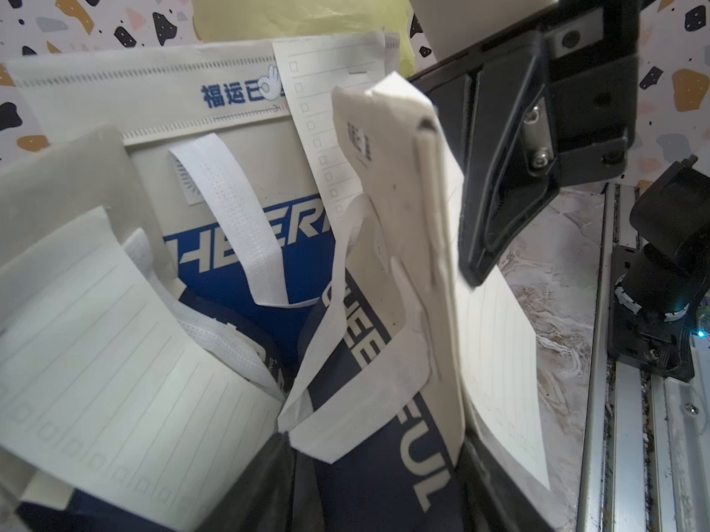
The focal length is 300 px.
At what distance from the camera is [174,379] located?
138mm

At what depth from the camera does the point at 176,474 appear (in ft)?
0.415

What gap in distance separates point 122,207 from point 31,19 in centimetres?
51.5

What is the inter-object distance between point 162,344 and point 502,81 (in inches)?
6.75

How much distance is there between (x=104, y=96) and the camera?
147 millimetres

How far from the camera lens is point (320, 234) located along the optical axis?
23.4 cm

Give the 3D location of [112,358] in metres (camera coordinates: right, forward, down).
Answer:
(-0.089, 0.115, 0.032)

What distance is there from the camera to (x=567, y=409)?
0.882 ft

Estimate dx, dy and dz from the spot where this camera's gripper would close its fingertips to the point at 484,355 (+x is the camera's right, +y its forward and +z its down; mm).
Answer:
(39, 8, -24)

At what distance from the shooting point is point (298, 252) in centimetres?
23.3

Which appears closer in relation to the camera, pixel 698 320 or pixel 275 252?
pixel 275 252

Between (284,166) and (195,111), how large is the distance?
0.174ft

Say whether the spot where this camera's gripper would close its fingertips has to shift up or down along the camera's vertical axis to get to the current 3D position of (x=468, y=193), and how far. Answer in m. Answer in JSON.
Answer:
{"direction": "up", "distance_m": 0.078}

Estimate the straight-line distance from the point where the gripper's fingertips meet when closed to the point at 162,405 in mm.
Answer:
94

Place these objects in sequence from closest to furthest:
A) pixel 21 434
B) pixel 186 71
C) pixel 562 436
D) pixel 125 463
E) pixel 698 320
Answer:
1. pixel 21 434
2. pixel 125 463
3. pixel 186 71
4. pixel 562 436
5. pixel 698 320

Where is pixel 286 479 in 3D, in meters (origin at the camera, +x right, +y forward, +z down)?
(-0.021, 0.091, 0.062)

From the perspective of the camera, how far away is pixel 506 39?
121 millimetres

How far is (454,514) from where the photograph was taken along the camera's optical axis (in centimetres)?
8.0

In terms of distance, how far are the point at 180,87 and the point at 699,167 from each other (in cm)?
42.3

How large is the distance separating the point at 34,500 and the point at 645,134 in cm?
75.3

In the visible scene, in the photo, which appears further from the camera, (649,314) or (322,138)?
(649,314)

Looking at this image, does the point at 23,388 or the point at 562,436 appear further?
the point at 562,436

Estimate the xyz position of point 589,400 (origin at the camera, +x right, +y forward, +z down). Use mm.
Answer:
(229, 273, 123)

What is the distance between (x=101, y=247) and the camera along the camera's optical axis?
119 millimetres

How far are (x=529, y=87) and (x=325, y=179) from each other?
4.63 inches

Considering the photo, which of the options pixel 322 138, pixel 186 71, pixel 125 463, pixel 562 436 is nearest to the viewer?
pixel 125 463

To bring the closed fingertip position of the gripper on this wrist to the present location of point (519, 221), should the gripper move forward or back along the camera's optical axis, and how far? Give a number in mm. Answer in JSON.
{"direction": "forward", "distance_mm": 30}
